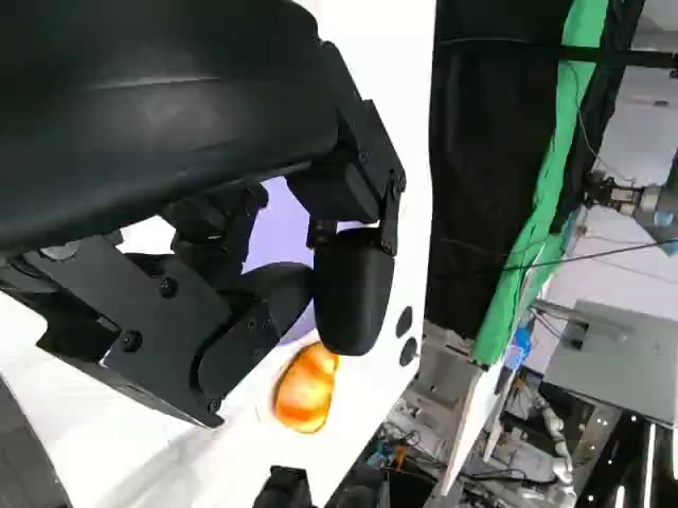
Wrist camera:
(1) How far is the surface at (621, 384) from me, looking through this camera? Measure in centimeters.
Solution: 113.9
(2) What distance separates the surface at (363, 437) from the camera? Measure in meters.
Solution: 0.685
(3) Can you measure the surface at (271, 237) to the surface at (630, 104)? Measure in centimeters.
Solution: 172.8
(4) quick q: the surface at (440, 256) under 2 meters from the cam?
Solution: Yes.
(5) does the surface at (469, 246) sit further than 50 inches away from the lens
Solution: No.
